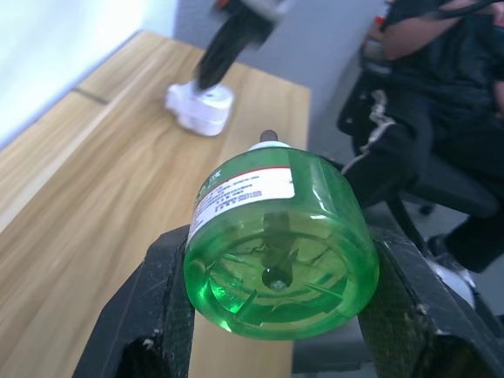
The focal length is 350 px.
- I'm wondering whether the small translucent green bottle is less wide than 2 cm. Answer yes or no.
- No.
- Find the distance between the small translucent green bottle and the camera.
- From the viewpoint of this photo, the small translucent green bottle is 7.2 cm away.
